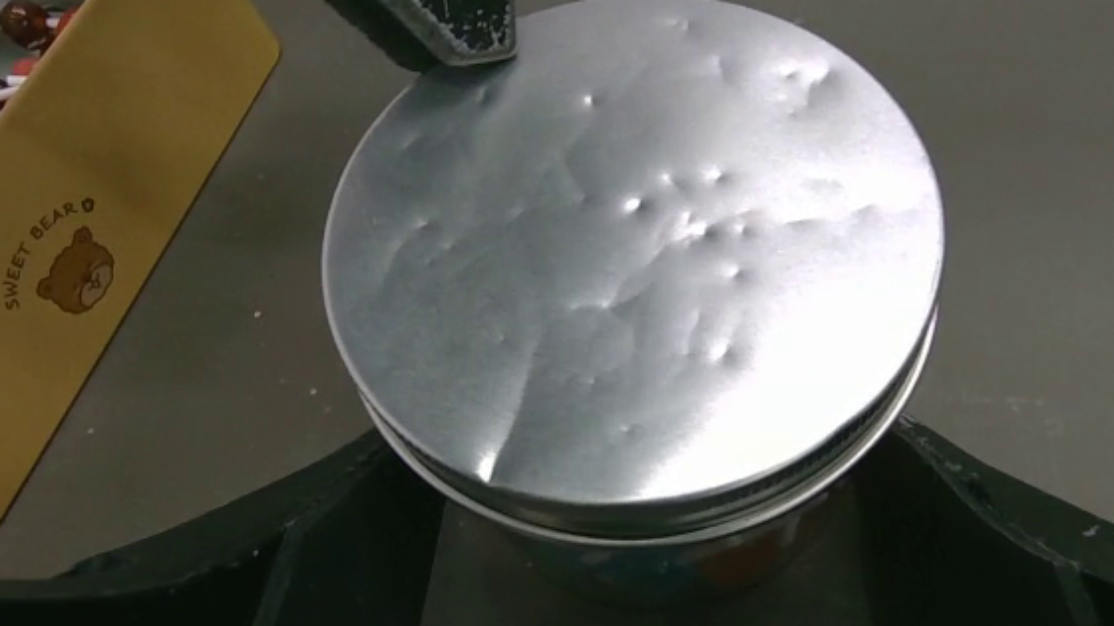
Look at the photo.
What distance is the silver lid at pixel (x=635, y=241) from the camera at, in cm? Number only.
9.6
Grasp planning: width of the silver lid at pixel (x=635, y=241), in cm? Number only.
8.1
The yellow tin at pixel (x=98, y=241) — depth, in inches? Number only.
7.3
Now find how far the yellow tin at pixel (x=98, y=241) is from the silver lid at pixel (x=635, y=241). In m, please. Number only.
0.158
